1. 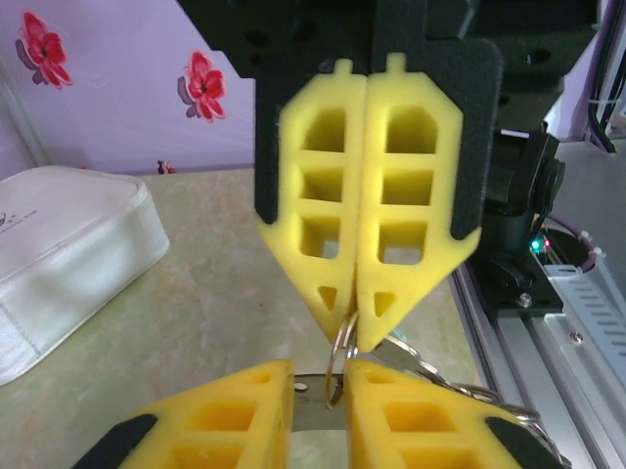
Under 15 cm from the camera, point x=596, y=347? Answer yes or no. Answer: no
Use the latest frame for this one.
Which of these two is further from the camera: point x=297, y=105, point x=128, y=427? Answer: point x=297, y=105
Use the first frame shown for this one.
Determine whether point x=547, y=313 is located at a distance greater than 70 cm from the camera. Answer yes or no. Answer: no
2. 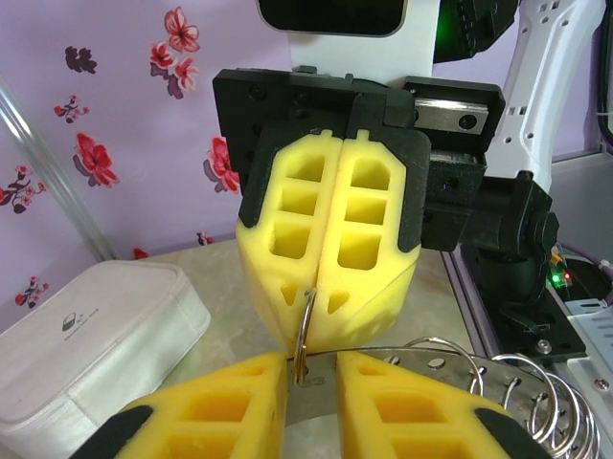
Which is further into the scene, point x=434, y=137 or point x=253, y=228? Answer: point x=434, y=137
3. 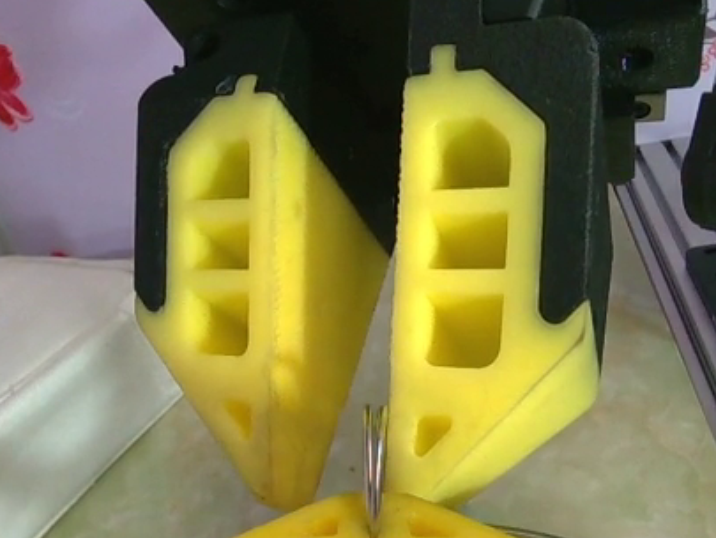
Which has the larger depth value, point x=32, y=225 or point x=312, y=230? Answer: point x=32, y=225
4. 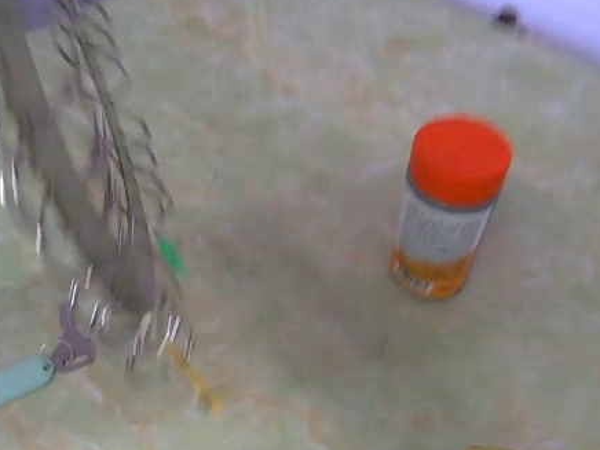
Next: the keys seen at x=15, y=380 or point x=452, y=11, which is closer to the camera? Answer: the keys seen at x=15, y=380
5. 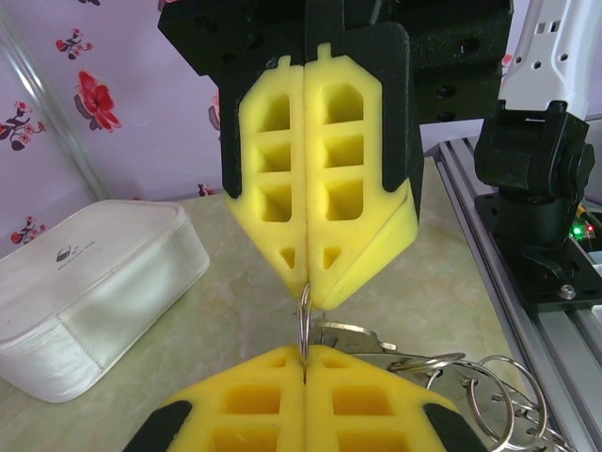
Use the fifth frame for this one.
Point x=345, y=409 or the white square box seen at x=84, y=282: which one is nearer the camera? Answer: point x=345, y=409
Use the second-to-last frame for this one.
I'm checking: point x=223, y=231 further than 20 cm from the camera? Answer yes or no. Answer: yes
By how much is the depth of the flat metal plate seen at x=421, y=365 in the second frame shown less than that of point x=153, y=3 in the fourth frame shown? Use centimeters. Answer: 50.6 cm
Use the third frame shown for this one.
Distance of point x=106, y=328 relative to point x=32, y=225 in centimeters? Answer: approximately 45.5 cm
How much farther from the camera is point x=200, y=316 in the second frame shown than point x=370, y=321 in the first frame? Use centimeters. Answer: 44.1 cm
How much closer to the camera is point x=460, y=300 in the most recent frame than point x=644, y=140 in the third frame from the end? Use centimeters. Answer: 32.2 cm
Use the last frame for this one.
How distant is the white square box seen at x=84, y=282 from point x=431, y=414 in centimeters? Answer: approximately 41.8 cm
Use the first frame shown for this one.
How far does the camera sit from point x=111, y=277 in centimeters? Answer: approximately 42.3 cm
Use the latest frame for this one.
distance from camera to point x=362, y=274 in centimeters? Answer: approximately 9.8 cm
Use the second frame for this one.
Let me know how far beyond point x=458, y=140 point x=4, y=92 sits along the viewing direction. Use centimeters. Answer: approximately 55.7 cm
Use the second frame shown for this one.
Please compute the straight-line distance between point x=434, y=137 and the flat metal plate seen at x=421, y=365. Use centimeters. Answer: approximately 8.5 cm
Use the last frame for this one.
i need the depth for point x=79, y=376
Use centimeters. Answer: approximately 37.5 cm
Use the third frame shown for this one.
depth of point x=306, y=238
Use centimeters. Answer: approximately 11.5 cm
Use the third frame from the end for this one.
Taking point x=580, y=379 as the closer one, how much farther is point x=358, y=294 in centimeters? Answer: approximately 4.2 cm
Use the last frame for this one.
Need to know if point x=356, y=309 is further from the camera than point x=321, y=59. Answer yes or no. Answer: yes
